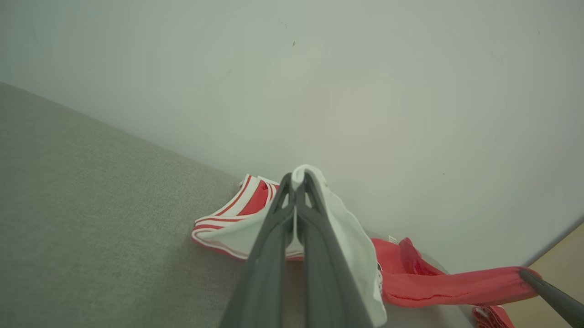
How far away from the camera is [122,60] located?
41.4 cm

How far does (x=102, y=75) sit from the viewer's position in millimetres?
419

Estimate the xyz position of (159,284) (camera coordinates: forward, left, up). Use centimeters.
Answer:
(17.4, 10.7, -9.0)

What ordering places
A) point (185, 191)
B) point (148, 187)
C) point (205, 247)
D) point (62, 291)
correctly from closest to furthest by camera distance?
point (62, 291)
point (205, 247)
point (148, 187)
point (185, 191)

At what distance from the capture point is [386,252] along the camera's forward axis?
443mm

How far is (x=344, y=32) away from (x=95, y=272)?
53.7 centimetres

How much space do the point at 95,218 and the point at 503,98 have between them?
2.909 ft

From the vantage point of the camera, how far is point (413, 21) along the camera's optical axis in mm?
460

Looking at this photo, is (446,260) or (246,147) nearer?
(246,147)

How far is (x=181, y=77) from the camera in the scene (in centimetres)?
44.6

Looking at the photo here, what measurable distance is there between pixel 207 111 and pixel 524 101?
854mm

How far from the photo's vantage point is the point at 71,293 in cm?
13.8

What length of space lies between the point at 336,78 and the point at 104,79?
481 mm

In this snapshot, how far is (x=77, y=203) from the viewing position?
0.621ft

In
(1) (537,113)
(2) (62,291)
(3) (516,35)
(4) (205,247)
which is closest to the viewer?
(2) (62,291)

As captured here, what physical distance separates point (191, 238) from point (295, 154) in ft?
1.238

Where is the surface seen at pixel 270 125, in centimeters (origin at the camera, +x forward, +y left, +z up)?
(52.2, 5.1, 11.6)

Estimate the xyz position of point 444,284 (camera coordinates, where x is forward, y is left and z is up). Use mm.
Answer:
(287, -202, -147)

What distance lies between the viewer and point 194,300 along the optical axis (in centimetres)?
17.9

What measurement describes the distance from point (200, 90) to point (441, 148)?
2.154ft

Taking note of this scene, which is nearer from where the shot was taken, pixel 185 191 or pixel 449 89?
pixel 185 191

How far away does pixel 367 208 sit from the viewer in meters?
0.693

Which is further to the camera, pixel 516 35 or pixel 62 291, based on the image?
pixel 516 35
